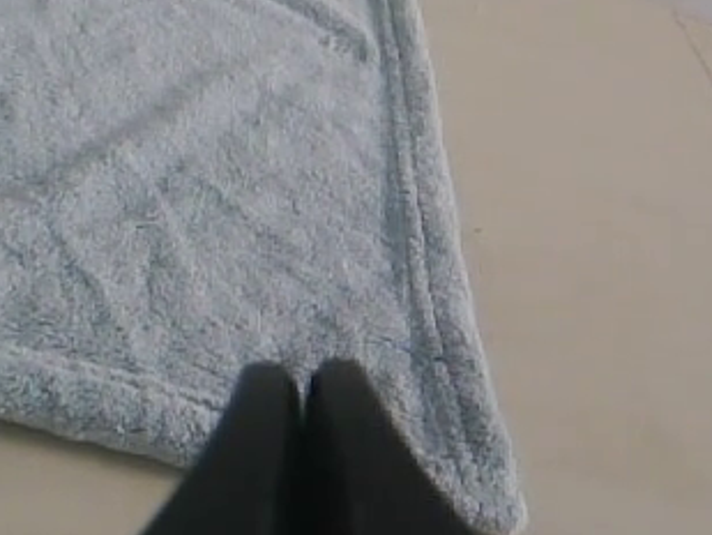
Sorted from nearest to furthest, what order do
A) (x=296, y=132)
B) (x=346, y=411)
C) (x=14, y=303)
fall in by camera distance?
(x=346, y=411) → (x=14, y=303) → (x=296, y=132)

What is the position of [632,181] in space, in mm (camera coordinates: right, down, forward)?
(131, -41, 543)

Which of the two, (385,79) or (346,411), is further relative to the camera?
(385,79)

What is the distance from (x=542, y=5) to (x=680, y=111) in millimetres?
102

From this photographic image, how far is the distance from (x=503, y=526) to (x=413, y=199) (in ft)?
0.48

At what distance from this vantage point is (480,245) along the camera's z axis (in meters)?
0.46

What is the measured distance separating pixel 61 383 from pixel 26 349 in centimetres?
1.5

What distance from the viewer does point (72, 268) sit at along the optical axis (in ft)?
1.19

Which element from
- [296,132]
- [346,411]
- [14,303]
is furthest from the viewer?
[296,132]

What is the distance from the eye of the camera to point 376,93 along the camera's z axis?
1.670ft

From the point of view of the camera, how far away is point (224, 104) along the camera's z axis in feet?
1.50

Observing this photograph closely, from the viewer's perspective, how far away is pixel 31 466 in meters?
0.31

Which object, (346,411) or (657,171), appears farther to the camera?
(657,171)

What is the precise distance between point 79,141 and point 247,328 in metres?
0.10

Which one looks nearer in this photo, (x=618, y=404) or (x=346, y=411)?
(x=346, y=411)

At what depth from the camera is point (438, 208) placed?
462 mm

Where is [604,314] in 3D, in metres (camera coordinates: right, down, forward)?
(0.098, 0.018, 0.456)

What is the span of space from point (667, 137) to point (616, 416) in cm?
21.9

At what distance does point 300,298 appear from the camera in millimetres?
394

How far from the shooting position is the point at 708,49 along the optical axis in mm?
696

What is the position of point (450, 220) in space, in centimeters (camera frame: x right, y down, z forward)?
(3.8, -1.9, 45.9)

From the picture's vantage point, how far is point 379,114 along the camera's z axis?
497 mm
